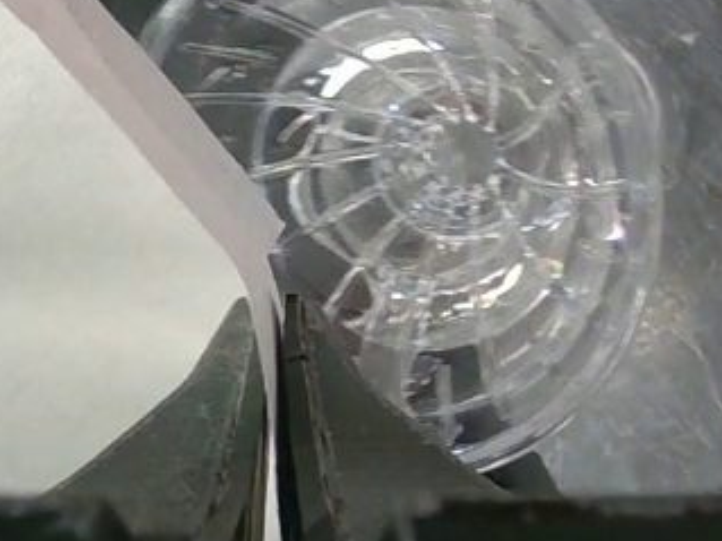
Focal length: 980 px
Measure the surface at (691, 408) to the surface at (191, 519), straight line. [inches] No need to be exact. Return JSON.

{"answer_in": 13}

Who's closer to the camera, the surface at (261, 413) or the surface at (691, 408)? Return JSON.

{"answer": "surface at (261, 413)"}

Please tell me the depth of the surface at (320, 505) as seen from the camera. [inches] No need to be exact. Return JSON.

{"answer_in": 3}

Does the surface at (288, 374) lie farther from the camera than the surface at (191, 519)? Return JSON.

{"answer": true}

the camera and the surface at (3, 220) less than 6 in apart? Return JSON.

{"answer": true}

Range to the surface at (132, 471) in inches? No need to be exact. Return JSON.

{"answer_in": 3}

